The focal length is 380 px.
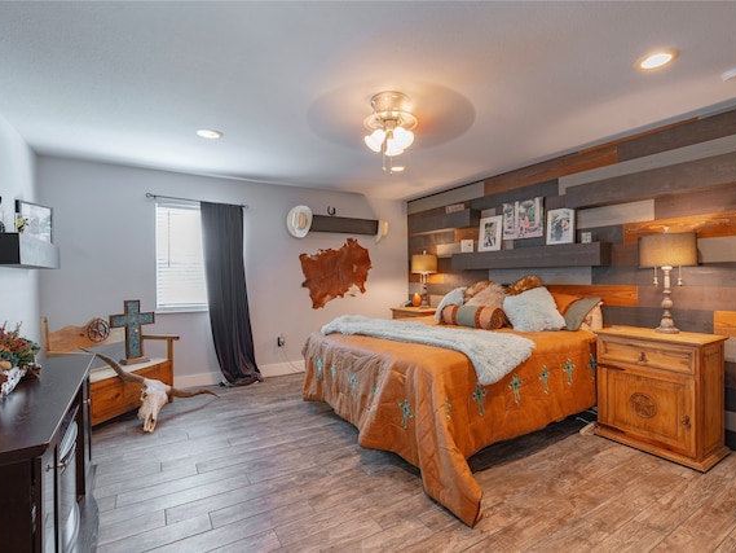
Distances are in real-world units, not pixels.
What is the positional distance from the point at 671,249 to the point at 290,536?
2893 millimetres

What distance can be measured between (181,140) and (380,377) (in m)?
2.58

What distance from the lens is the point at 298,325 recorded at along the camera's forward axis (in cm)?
492

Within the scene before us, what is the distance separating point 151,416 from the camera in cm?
312

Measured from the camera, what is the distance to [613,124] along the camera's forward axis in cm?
288

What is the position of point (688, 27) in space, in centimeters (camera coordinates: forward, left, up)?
(174, -151, 117)

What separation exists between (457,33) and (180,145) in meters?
2.61

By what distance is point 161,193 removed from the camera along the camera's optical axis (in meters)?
4.19

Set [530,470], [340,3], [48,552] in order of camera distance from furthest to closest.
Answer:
1. [530,470]
2. [340,3]
3. [48,552]

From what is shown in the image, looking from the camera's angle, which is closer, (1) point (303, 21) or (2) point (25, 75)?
(1) point (303, 21)

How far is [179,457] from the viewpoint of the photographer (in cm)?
262

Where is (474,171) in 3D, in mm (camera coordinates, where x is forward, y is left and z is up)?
(4174, -1181, 1161)

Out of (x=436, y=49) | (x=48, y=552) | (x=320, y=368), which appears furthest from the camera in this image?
(x=320, y=368)

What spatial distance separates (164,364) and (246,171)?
2.14 meters

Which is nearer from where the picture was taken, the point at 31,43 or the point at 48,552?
the point at 48,552

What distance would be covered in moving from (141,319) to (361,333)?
2154 mm

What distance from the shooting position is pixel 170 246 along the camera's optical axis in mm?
4311

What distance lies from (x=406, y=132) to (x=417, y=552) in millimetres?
2322

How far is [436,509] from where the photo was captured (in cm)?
195

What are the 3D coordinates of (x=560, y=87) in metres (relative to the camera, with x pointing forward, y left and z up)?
(2.32, -1.20, 1.18)

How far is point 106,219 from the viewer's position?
3.93 meters

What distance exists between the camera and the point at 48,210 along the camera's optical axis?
131 inches

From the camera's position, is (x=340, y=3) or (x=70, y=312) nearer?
(x=340, y=3)
